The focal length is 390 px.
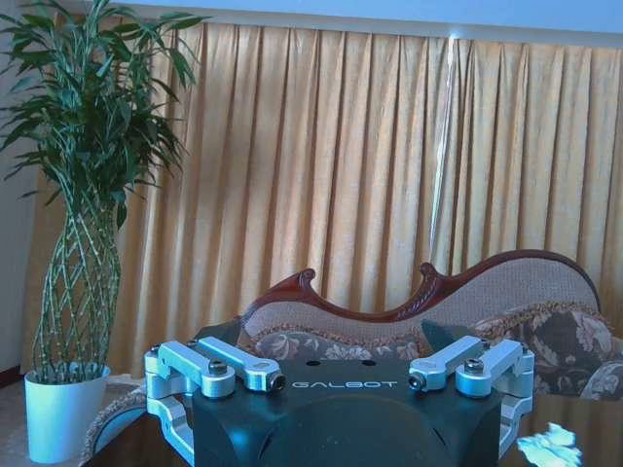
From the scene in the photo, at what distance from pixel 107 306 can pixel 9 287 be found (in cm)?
100.5

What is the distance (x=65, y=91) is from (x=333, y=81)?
4.728 feet

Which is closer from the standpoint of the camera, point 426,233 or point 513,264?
point 513,264

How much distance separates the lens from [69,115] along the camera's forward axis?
5.186 feet

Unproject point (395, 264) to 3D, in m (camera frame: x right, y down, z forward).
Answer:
(0.498, 0.154, 2.315)

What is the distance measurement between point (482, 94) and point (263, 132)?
137.4 centimetres

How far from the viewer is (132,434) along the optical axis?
0.409 metres

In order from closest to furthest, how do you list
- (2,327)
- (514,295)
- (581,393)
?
(581,393) < (514,295) < (2,327)

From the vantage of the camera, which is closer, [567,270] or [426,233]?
[567,270]

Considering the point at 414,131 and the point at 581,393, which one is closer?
the point at 581,393

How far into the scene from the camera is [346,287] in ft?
7.619

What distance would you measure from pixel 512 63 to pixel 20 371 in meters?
3.627

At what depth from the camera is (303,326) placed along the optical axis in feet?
5.301

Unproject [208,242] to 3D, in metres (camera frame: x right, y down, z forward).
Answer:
(-0.652, 0.025, 2.392)

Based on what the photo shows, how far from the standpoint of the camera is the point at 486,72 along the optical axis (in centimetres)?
235.4

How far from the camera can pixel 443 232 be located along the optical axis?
2308mm

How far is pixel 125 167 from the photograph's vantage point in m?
1.734

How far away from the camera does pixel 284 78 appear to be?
2380mm

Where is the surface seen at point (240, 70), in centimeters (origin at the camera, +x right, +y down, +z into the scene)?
(-45.2, -105.4, 238.7)

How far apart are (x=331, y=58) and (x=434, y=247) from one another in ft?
4.355

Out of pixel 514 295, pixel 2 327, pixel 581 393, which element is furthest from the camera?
pixel 2 327

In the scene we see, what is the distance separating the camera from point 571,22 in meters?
2.025

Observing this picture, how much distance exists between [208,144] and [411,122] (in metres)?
1.259
